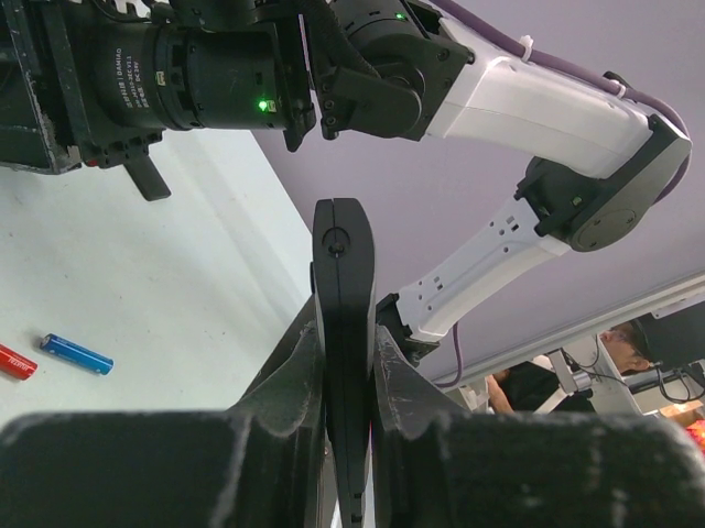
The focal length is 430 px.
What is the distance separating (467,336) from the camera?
0.868 m

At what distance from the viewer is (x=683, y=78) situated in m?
0.678

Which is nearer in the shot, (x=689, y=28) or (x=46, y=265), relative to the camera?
(x=46, y=265)

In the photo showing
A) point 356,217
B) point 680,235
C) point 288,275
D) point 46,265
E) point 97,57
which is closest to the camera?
point 356,217

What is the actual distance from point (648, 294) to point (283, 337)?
2.201 feet

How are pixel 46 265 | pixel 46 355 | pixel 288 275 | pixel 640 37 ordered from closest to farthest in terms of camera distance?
pixel 46 355 < pixel 46 265 < pixel 288 275 < pixel 640 37

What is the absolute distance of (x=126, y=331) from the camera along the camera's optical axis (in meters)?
0.317

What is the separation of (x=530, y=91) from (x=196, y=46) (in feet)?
0.664

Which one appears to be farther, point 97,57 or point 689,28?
point 689,28

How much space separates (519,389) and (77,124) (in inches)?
73.13

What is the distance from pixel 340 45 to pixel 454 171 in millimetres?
601

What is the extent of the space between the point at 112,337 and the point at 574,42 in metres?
0.769

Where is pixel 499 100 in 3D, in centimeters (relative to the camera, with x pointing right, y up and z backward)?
(9.1, 10.6, -27.2)

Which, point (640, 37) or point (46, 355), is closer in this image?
point (46, 355)

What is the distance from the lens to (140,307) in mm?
340

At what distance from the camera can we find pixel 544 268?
31.62 inches

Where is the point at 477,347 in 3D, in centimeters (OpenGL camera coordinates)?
(24.6, -16.1, -87.1)

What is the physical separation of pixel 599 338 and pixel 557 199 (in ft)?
2.338

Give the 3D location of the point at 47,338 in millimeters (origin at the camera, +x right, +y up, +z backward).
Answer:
(-186, -43, -256)

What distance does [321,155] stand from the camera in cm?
80.7

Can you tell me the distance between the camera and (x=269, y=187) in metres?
0.709

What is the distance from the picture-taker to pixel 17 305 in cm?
25.1

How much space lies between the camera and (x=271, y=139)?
810 millimetres
